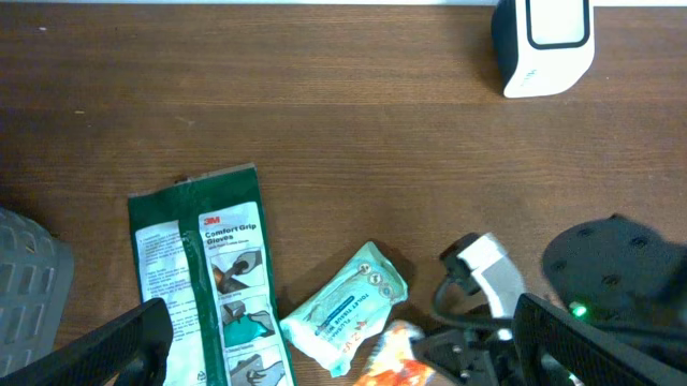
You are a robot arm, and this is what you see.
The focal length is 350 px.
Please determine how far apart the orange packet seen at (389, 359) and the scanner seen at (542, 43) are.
36.8 cm
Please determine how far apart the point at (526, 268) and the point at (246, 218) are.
30.5 cm
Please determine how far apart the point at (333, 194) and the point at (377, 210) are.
5.2 cm
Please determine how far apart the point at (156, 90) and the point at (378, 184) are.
28.2 cm
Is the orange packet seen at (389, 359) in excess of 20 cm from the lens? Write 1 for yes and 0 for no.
1
